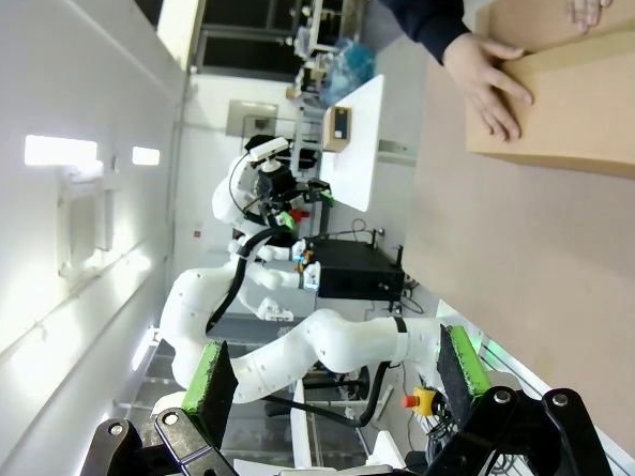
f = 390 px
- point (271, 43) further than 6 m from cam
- No.
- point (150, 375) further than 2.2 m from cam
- Yes.
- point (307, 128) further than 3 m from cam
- Yes.
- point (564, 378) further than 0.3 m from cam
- Yes.
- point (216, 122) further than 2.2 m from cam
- Yes.
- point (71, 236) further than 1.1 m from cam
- Yes.
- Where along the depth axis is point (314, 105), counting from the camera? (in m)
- Roughly 4.58 m.
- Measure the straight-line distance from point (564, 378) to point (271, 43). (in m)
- Roughly 5.21 m.
